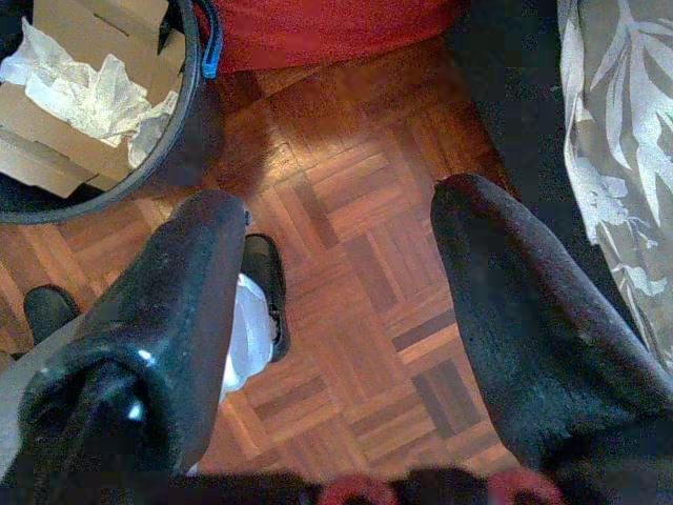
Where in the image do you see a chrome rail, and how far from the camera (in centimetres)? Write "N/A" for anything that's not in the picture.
N/A
